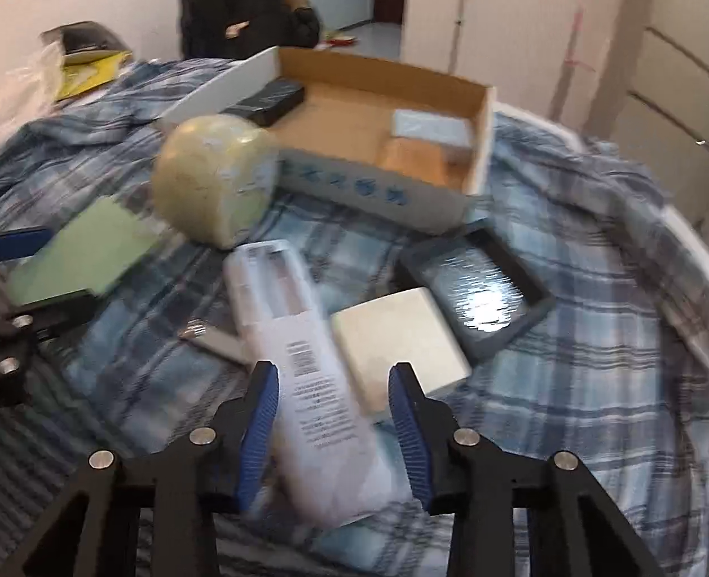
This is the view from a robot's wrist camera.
Query: Estimate how far from the lens the spot at pixel column 383, row 230 is. Tell me briefly.
Result: The spot at pixel column 383, row 230 sits about 0.212 m away.
Query: Which one is farther, camera-wise: the spot at pixel column 253, row 232 or the spot at pixel column 340, row 55? Tell me briefly.
Result: That's the spot at pixel column 340, row 55.
Query: Which is further off, the spot at pixel column 430, row 60 or the spot at pixel column 314, row 505? Tell me briefly.
Result: The more distant is the spot at pixel column 430, row 60.
Query: Looking at this photo, what's the depth of the spot at pixel column 436, row 153? Tell me briefly.
Result: The depth is 0.232 m.
